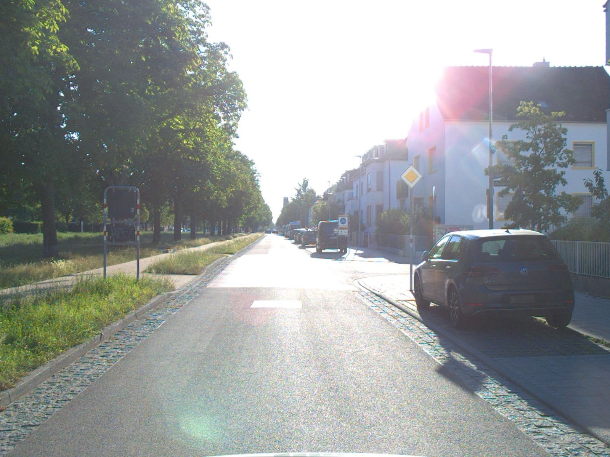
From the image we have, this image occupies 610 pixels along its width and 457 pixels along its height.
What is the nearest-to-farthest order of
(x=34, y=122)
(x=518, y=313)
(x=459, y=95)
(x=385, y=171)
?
1. (x=518, y=313)
2. (x=34, y=122)
3. (x=459, y=95)
4. (x=385, y=171)

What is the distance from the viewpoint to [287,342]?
25.6 feet

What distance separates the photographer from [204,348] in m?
7.56

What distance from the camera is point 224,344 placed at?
7.77m

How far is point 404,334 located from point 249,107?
25.1 m

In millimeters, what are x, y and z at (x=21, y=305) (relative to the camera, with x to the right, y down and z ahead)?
(-3856, 1002, 8289)

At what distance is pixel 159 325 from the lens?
934cm

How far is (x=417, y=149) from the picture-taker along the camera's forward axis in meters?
43.1

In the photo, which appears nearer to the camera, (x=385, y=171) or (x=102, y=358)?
(x=102, y=358)

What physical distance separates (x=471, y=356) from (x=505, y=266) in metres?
1.96

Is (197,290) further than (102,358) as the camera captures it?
Yes

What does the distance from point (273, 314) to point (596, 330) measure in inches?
195

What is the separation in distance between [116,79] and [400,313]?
42.0ft

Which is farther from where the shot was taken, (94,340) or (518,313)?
(518,313)

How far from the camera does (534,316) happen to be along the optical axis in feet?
28.4

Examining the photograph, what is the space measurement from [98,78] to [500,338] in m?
15.5

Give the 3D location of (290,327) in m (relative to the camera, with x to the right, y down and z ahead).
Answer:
(-0.21, 1.39, 9.07)

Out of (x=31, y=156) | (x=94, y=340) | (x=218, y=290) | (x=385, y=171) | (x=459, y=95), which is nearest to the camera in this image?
(x=94, y=340)

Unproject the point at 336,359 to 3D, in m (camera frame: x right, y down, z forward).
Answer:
(0.35, 1.39, 6.85)

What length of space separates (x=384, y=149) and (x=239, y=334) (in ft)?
173

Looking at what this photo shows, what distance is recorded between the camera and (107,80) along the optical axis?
67.7 ft

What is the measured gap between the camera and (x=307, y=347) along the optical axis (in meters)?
7.57

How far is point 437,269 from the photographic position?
1074 centimetres
